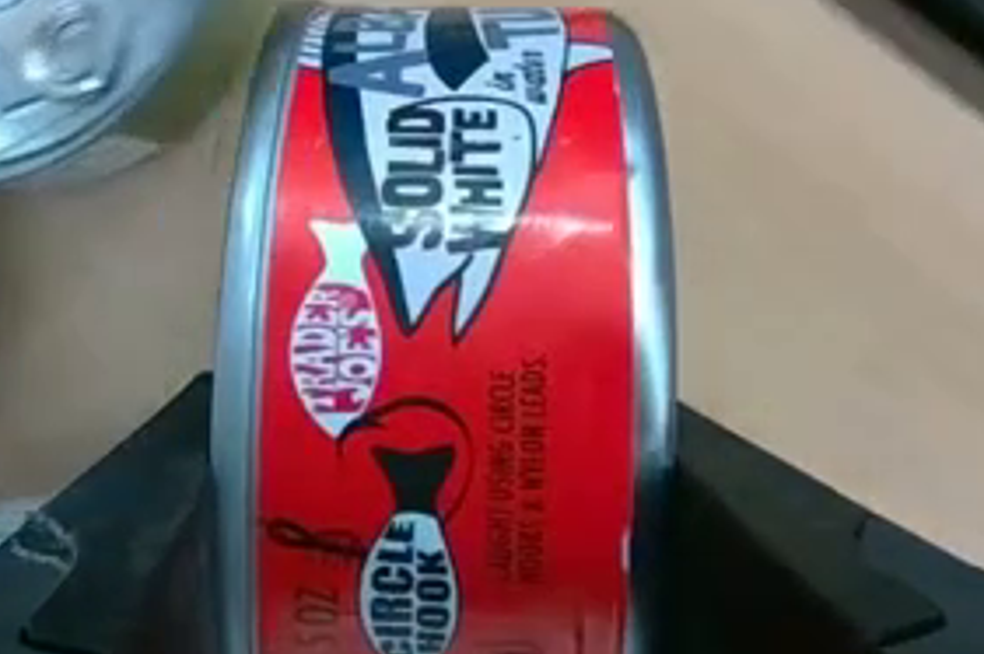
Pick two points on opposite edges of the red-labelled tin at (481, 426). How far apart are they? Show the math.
Actual size ≈ 3.3 cm
Edge pixels: (211, 426), (670, 426)
Apparent size = 670 - 211 = 459 px
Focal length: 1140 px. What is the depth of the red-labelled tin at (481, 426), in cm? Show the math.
Distance from the camera = focal length · actual size / apparent size = 1140 · 3.3 / 459 = 8.2 cm
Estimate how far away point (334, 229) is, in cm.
8.5
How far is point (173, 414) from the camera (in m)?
0.09
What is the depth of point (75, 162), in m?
0.16
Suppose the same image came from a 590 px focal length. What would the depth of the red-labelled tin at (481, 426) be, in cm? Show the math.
Distance from the camera = focal length · actual size / apparent size = 590 · 3.3 / 459 = 4.2 cm
